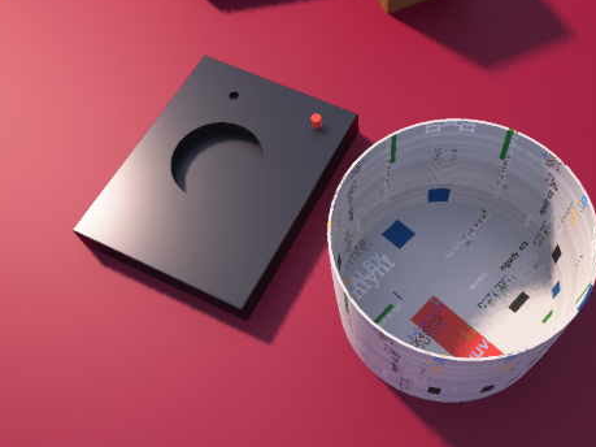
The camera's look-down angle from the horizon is 61 deg.
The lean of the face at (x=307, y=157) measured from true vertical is 90 deg.
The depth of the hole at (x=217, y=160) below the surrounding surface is 9 mm.
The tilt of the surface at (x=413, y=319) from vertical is 90 deg.
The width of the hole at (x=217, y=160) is 51 mm.
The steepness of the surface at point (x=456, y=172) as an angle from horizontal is 89 deg.
